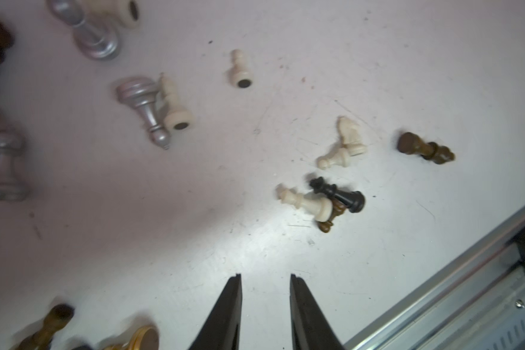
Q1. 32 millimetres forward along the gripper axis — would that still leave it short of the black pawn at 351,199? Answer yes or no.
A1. Yes.

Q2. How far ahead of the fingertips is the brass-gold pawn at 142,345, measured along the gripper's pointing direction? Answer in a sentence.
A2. The gripper's remaining advance to be level with the brass-gold pawn at 142,345 is 11 millimetres.

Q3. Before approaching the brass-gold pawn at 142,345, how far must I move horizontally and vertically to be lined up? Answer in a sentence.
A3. Getting the TCP in line with the brass-gold pawn at 142,345 takes 83 millimetres left and 71 millimetres down.

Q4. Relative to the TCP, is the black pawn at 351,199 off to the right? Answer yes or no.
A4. Yes.

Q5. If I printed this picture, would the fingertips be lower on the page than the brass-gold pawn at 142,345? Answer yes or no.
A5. No.

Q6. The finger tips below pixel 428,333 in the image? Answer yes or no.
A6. No.

